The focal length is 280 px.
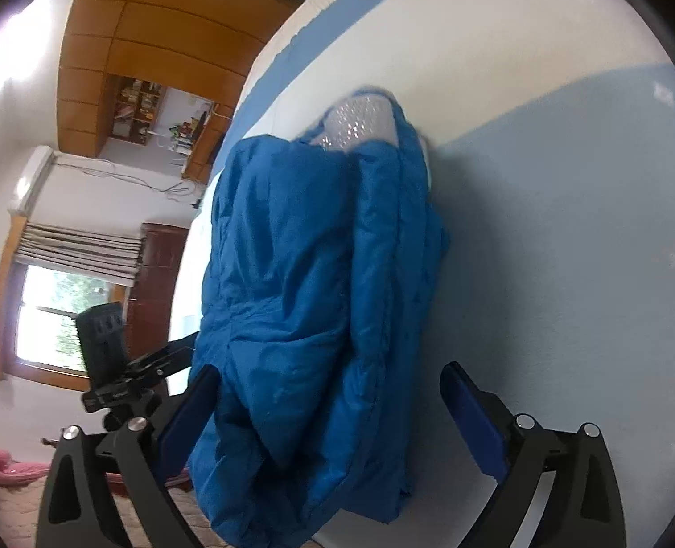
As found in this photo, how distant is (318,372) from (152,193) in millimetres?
3305

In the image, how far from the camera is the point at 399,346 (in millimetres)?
104

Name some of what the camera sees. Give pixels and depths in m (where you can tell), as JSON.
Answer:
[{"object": "jacket", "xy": [312, 295], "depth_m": 0.096}, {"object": "window", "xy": [53, 317]}]

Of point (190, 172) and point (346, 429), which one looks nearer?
point (346, 429)

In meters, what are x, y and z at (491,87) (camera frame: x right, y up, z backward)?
(0.094, 0.115, -0.119)

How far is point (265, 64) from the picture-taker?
0.607 meters

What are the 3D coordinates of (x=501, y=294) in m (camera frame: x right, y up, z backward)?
(0.073, -0.008, -0.106)

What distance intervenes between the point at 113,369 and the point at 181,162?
11.066ft

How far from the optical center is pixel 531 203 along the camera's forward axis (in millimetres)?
100

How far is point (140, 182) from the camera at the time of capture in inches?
93.84

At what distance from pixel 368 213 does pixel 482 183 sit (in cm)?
7.2

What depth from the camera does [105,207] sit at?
207.5 cm

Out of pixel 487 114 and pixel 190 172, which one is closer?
pixel 487 114

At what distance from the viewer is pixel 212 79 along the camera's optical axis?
5.551 ft

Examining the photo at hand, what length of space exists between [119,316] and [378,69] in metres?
0.334

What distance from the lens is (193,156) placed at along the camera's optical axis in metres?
2.484

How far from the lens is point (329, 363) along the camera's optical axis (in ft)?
0.314
